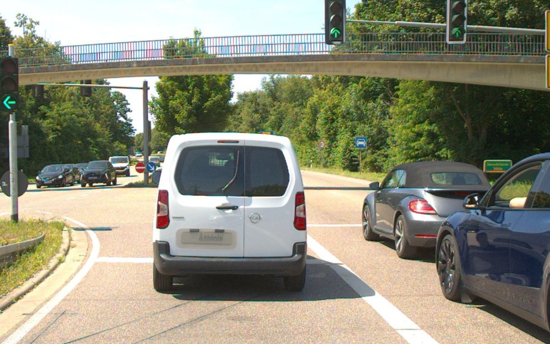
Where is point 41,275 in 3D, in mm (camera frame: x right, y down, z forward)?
(-2952, 1252, 9171)

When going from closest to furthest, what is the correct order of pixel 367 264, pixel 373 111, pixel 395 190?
pixel 367 264 < pixel 395 190 < pixel 373 111

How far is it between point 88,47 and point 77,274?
30611 mm

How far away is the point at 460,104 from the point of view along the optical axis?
4353cm

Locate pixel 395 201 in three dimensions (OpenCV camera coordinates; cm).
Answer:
(203, 47, 1250)

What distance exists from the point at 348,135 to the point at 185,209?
2232 inches

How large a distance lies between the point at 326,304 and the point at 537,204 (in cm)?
247

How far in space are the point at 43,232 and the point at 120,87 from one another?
2864 cm

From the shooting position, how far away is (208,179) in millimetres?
9452

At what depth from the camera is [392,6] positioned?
3971 cm

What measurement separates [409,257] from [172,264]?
16.6ft

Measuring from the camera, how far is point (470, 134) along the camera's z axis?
42065 mm

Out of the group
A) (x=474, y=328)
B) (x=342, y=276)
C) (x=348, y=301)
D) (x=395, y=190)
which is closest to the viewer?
(x=474, y=328)

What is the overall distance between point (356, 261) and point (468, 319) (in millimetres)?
3913

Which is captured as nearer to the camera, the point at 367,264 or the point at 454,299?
the point at 454,299

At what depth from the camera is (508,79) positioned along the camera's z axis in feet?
114

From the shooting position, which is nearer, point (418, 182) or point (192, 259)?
point (192, 259)

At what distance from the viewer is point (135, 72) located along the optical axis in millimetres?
38684

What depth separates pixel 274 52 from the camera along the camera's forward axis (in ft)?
128

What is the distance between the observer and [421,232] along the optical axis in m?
11.3

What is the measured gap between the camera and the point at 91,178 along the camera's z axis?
44041 millimetres

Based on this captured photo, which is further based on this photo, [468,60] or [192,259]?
[468,60]

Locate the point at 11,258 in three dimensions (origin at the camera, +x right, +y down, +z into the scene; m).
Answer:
(-3.63, 1.14, 10.01)
